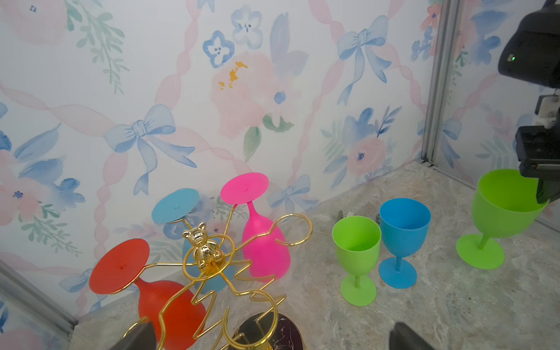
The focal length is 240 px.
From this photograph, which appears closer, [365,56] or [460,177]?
[365,56]

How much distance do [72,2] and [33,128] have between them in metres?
0.223

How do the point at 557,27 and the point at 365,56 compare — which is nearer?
the point at 557,27

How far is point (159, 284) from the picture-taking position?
0.340 m

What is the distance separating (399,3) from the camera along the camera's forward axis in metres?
0.637

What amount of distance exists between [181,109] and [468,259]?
69.1 cm

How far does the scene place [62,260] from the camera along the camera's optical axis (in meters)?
0.554

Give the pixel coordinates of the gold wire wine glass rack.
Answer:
[201,246]

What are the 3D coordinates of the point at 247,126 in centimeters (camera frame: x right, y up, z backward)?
(-8.1, 10.9, -61.2)

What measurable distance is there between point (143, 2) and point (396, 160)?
79.0 centimetres

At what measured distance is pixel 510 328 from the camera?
41.6 centimetres

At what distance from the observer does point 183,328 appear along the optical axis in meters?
0.336

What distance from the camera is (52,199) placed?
19.76 inches

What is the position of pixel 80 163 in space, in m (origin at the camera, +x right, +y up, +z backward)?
(-0.421, 0.021, -0.500)

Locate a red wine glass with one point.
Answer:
(170, 312)

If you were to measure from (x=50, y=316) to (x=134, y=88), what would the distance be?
0.573 metres

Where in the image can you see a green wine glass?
[501,206]

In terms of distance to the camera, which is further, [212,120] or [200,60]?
[212,120]

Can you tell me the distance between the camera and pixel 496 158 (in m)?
0.695

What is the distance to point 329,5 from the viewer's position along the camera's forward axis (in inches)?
22.80
